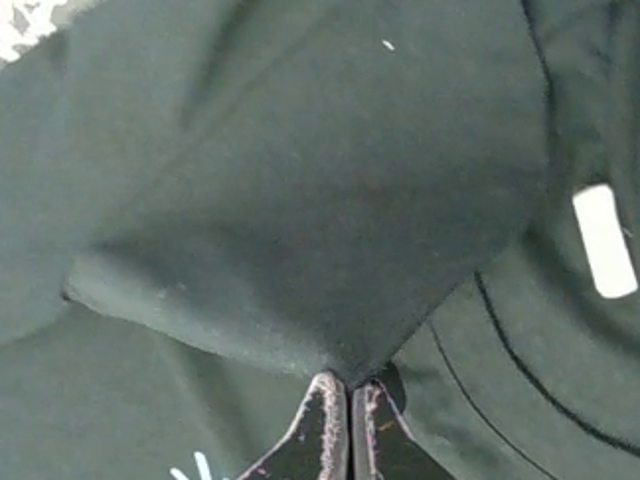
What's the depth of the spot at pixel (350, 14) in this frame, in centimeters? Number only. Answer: 26.0
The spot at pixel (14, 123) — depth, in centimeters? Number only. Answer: 37.8
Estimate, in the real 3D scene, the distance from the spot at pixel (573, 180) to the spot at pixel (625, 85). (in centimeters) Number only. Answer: 3.2
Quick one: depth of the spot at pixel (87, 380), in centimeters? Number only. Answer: 38.7
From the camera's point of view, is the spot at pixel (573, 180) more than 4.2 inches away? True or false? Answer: True.
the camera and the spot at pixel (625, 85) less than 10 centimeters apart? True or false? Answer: False.
